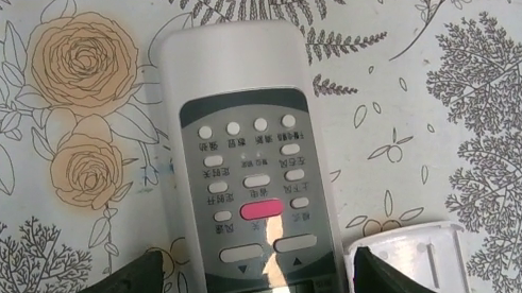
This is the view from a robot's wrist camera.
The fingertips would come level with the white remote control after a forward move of 1.7 cm.
